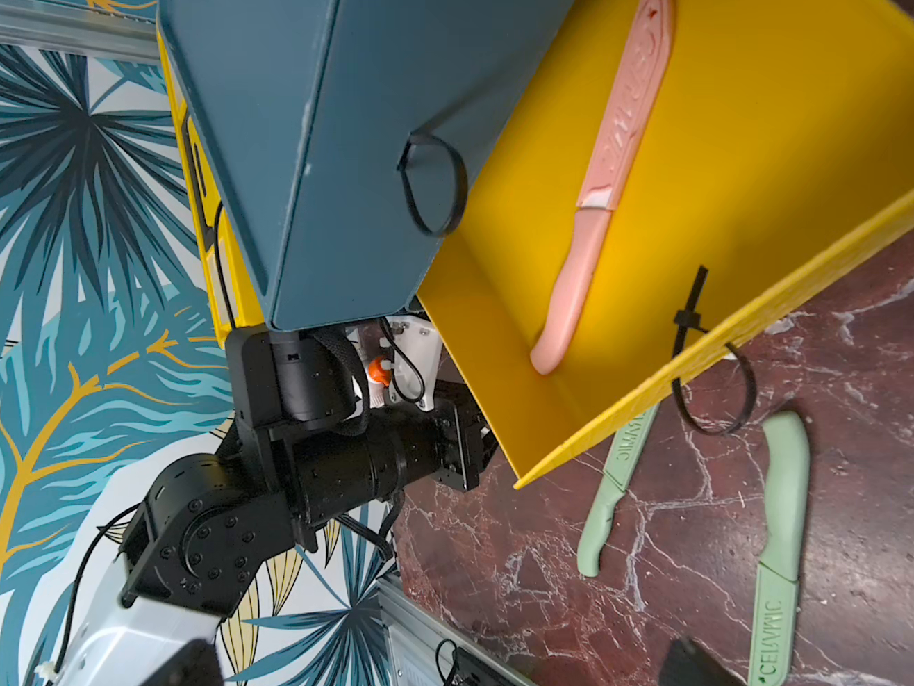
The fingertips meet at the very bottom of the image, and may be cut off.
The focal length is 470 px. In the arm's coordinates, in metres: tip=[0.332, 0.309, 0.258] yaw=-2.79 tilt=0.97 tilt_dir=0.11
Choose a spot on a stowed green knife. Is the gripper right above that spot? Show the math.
Stowed green knife: pixel (787, 441)
Where the gripper would land: (844, 427)
Offset right in the picture ≈ -0.019 m
Offset up in the picture ≈ -0.010 m
Picture right, in the arm's axes = (cos(yaw), sin(yaw)) = (cos(-2.79), sin(-2.79)) = (-0.939, -0.344)
Picture up, in the arm's axes = (-sin(yaw), cos(yaw)) = (0.344, -0.939)
Move = offset right × picture right + offset up × picture up = -0.019 × (-0.939, -0.344) + (-0.010) × (0.344, -0.939) = (0.014, 0.016) m
New position = tip + move = (0.332, 0.309) + (0.014, 0.016) = (0.346, 0.325) m
Length of the move = √(0.014² + 0.016²) = 0.021 m
Lined up (within 0.02 m)? 0.021 ≥ 0.02, so no
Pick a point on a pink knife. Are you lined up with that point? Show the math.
Pink knife: pixel (644, 61)
Where the gripper would land: (844, 427)
Offset right in the picture ≈ -0.066 m
Offset up in the picture ≈ 0.147 m
Picture right, in the arm's axes = (cos(yaw), sin(yaw)) = (cos(-2.79), sin(-2.79)) = (-0.939, -0.344)
Picture up, in the arm's axes = (-sin(yaw), cos(yaw)) = (0.344, -0.939)
Move = offset right × picture right + offset up × picture up = -0.066 × (-0.939, -0.344) + 0.147 × (0.344, -0.939) = (0.113, -0.115) m
New position = tip + move = (0.332, 0.309) + (0.113, -0.115) = (0.445, 0.194) m
Length of the move = √(0.113² + (-0.115)²) = 0.161 m
Lined up (within 0.02 m)? 0.161 ≥ 0.02, so no
